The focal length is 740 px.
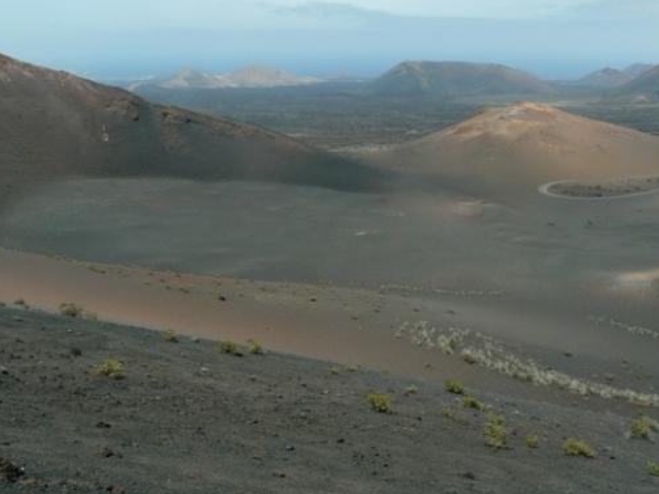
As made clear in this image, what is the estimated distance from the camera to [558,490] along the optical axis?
11.3 meters

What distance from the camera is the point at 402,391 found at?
51.6 ft

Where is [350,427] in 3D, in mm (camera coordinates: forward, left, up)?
(12526, -358, -2997)

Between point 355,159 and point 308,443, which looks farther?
point 355,159

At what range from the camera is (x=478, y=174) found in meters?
72.8

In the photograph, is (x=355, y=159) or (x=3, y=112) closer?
(x=3, y=112)

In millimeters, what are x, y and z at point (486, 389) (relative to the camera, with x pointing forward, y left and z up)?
(19432, -4107, -3712)

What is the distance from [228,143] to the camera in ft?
213

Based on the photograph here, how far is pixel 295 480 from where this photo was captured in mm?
9499

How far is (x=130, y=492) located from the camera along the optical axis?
24.9ft

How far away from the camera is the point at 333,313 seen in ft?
81.3

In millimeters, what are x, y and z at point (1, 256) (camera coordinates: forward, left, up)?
(25486, 10993, -286)

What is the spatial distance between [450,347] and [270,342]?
5.94 meters

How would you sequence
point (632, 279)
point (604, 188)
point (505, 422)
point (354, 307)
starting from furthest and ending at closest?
point (604, 188) > point (632, 279) > point (354, 307) > point (505, 422)

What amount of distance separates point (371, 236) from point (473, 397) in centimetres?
2950

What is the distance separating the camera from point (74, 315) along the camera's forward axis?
1679cm

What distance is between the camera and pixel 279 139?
68727 mm

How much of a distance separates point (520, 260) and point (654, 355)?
14.5 meters

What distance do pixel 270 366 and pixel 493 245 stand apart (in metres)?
30.4

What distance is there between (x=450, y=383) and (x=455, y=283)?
62.0 feet

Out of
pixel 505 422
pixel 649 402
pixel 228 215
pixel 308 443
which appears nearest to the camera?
pixel 308 443

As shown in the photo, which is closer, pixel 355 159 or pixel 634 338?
pixel 634 338

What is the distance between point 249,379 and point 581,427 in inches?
278
